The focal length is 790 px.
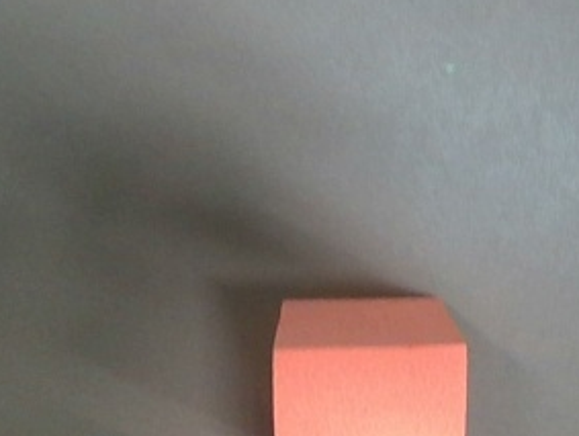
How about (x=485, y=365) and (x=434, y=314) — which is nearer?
(x=434, y=314)

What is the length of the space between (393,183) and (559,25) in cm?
8.5

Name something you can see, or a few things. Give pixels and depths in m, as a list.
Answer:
- loose orange block (367, 416): 0.250 m

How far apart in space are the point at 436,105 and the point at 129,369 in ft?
0.49

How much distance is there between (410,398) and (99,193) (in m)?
0.13

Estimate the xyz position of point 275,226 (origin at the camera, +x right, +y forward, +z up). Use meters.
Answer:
(-0.005, 0.298, -0.003)

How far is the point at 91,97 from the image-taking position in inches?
11.57

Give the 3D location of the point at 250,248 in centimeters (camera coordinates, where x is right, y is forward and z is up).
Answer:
(-1.3, 30.0, -1.1)

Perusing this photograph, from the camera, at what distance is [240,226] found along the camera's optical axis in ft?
0.98

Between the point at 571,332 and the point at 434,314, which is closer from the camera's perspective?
the point at 434,314

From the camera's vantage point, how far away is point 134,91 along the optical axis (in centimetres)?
29.3

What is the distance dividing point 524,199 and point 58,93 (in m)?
0.17

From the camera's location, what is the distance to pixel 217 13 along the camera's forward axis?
0.29 metres

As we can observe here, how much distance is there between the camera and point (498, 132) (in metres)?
0.29

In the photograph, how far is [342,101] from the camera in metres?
0.29

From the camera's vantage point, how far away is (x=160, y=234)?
30.1cm

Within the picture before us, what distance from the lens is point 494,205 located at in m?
0.29
